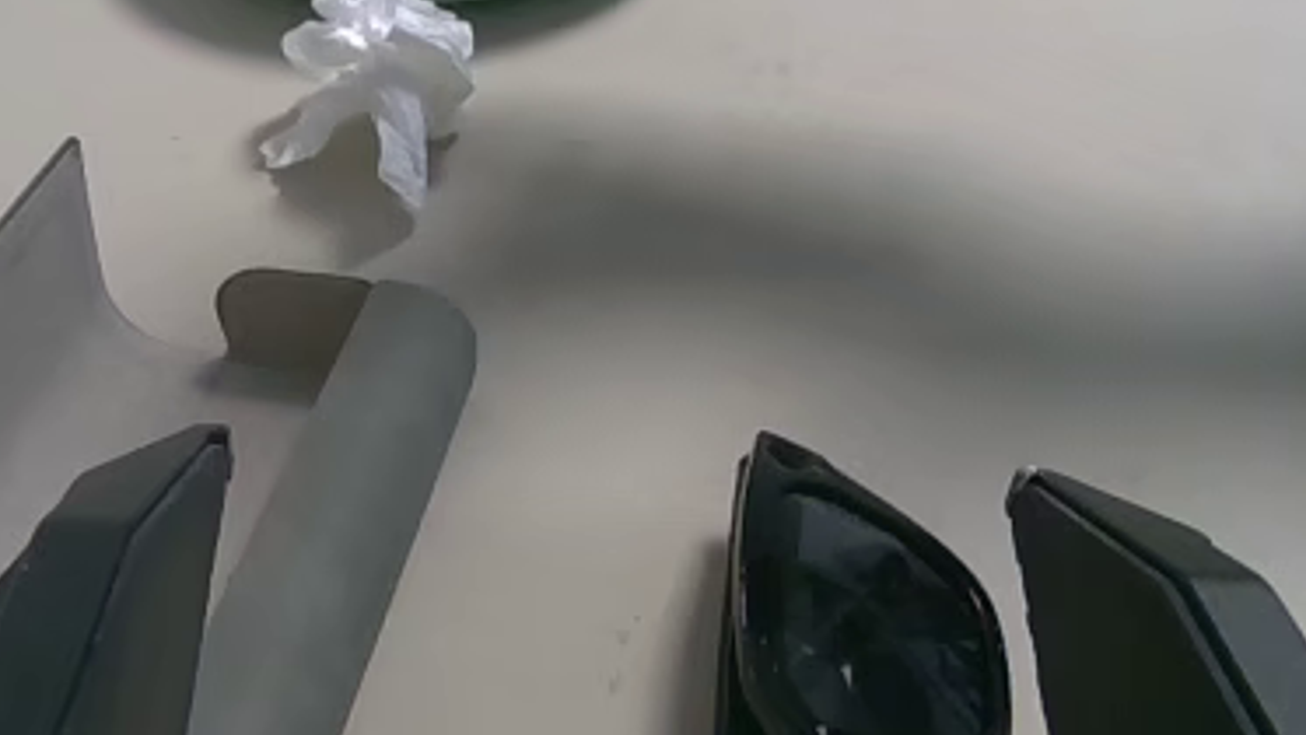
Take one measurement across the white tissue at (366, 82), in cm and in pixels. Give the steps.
Actual size ≈ 4.6 cm
Edge pixels: (289, 59), (456, 111)
Size in pixels = sqrt((456 - 289)^2 + (111 - 59)^2) = 175 px
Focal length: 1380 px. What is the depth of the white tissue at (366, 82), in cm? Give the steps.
Depth = focal length * actual size / size in pixels = 1380 * 4.6 / 175 = 36.3 cm
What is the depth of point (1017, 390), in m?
0.308
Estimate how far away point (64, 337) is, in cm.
29.6
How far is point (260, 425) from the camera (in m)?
0.303
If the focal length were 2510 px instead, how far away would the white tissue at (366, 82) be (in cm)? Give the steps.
Depth = focal length * actual size / size in pixels = 2510 * 4.6 / 175 = 66.0 cm
